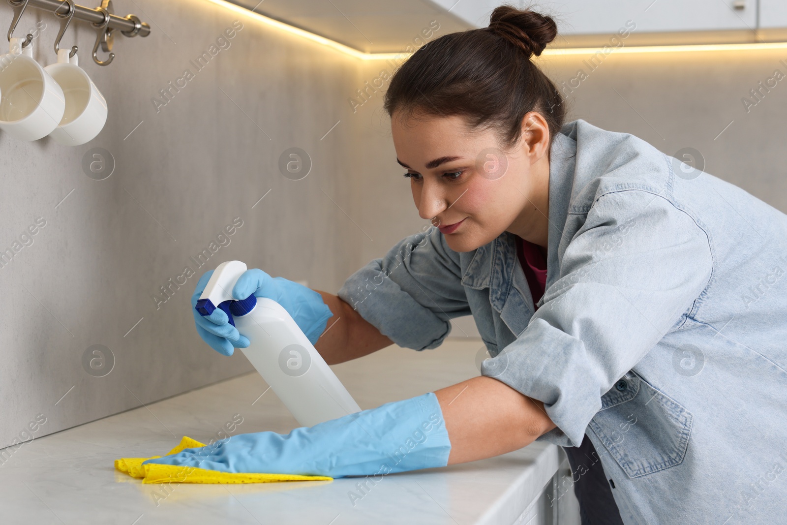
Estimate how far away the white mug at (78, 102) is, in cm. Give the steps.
Opposite edges: (72, 47), (80, 144)
Physical span: about 12.6 cm
Span in the image = sqrt((80 - 72)^2 + (144 - 47)^2) = 97 px
Focal length: about 710 px
Distance from the camera = focal length * physical span / span in the image = 710 * 12.6 / 97 = 92.2 cm
